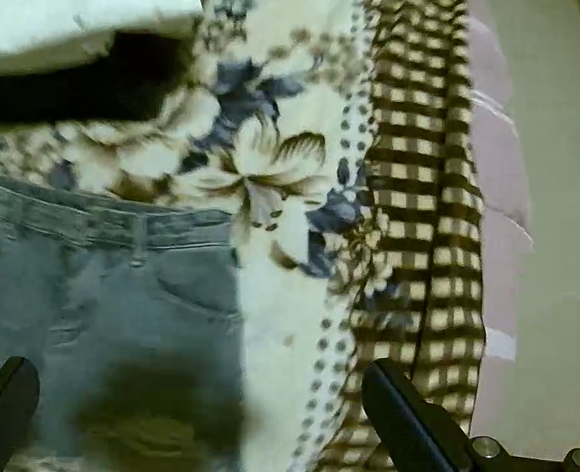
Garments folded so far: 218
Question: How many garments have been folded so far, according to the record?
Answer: 218 garments

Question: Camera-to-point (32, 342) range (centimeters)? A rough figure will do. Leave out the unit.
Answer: 31

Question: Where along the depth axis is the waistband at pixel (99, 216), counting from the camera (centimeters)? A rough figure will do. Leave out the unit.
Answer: 34

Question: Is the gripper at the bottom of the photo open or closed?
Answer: It is open.

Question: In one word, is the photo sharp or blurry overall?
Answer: Blurry

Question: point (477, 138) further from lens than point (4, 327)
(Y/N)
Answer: Y

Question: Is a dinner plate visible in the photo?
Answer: No, it is not.

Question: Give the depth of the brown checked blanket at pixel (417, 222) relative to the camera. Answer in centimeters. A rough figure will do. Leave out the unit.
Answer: 35

